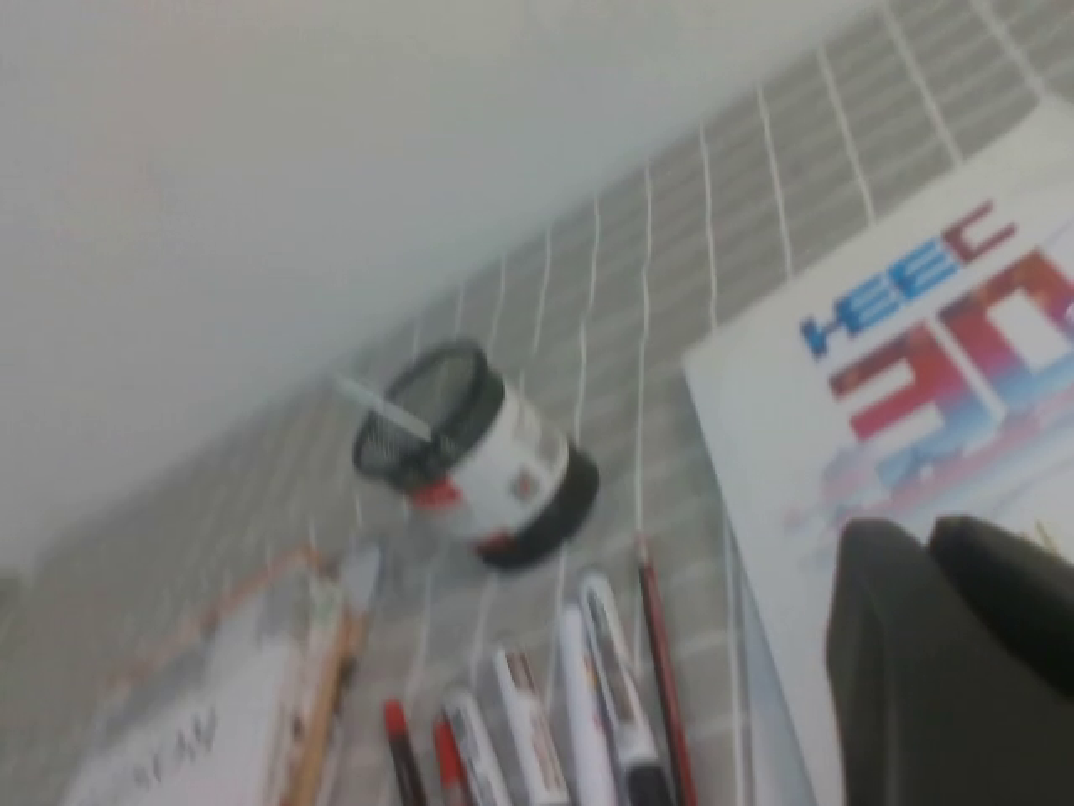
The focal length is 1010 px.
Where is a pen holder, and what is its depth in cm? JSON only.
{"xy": [474, 450], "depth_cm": 49.3}
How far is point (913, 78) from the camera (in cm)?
57.7
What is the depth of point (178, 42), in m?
0.756
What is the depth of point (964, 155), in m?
0.499
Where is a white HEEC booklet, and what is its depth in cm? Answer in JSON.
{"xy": [907, 405], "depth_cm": 39.4}
